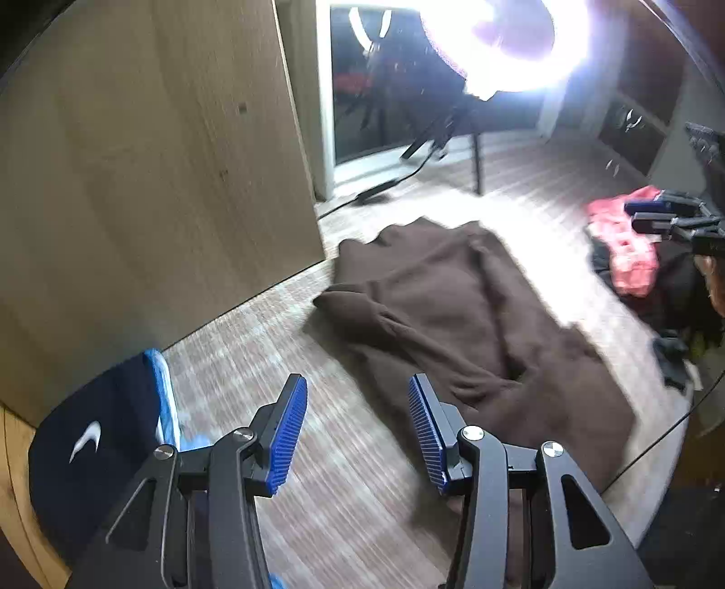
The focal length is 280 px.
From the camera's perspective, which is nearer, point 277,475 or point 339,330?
point 277,475

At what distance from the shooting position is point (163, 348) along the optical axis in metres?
0.257

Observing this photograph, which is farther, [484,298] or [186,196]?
[484,298]

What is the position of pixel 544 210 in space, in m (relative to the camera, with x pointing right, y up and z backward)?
(0.371, 0.188, -0.445)

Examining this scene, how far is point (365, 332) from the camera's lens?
0.268 meters

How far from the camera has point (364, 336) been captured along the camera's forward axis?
0.884 ft

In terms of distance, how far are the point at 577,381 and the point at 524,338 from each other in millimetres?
80

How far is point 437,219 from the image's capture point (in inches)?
15.77

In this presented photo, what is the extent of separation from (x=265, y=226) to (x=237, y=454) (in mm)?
234

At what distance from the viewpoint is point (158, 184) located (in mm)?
163

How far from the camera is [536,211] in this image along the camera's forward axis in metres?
0.439

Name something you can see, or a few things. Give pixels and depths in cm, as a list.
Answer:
- wooden panel (159, 181): 16.3 cm
- brown fleece garment (453, 313): 28.1 cm

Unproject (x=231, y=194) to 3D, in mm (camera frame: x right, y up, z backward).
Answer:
(-112, 97, -212)

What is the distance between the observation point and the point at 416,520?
192 mm

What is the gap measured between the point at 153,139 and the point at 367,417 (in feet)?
0.988

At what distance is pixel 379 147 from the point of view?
0.424 meters

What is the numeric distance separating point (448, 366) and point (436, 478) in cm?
19.4

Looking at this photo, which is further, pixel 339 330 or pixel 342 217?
pixel 342 217
